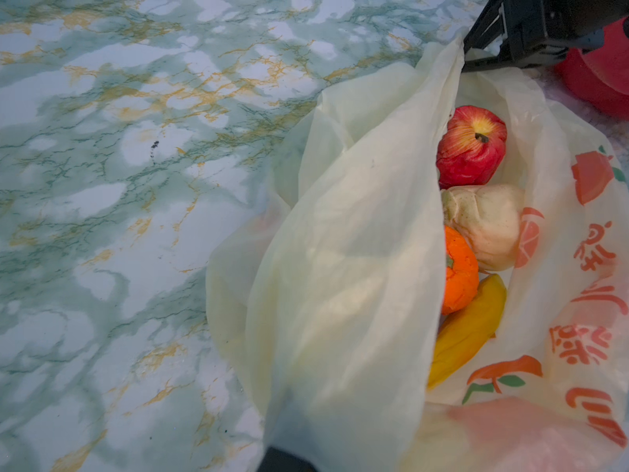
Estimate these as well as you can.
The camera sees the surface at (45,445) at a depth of 16.2cm.
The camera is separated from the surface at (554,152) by 18.9cm.
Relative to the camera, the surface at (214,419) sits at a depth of 18.2cm.
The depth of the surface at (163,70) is 25.0cm.
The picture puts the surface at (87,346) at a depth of 17.8cm.
